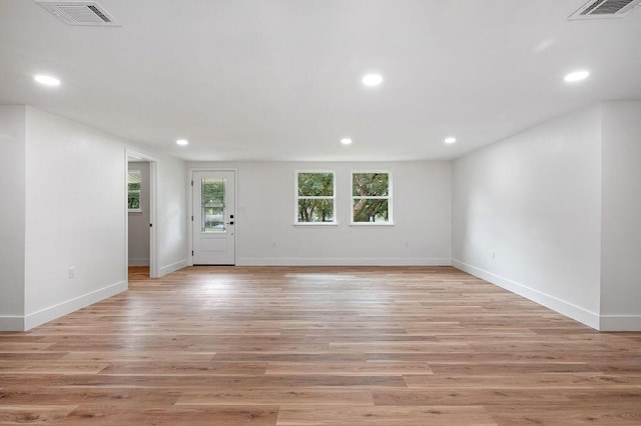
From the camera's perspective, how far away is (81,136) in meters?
4.17

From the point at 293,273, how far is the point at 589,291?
14.7 feet

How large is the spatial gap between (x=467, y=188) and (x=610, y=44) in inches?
176

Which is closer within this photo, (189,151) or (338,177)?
(189,151)

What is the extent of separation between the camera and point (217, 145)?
5.54 meters

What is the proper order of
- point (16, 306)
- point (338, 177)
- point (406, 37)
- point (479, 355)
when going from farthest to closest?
point (338, 177) → point (16, 306) → point (479, 355) → point (406, 37)

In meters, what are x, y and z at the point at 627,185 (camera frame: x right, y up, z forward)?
(3.18, 0.29, 3.33)

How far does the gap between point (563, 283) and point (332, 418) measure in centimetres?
348

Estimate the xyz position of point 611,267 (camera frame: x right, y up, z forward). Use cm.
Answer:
(301, -56, 333)

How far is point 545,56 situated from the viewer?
7.78 feet

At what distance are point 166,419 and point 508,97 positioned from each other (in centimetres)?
389

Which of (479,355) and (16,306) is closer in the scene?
(479,355)

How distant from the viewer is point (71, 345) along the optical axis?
293cm

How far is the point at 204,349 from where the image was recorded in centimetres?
283

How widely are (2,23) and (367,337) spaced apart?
3514 millimetres

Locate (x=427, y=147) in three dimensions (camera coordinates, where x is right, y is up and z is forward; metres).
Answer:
(1.93, 1.19, 5.83)

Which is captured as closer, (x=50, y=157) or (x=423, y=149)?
(x=50, y=157)

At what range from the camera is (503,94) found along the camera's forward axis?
3.14 m

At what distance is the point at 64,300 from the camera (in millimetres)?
3877

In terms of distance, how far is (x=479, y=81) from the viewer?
111 inches

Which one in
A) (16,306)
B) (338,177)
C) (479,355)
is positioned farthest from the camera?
(338,177)

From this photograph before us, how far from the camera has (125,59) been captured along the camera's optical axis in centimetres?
239

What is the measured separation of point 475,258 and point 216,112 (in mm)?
5269
